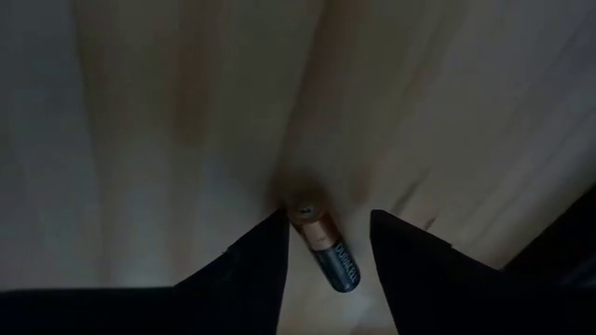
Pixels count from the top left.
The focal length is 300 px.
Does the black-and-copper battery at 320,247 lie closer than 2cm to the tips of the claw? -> yes
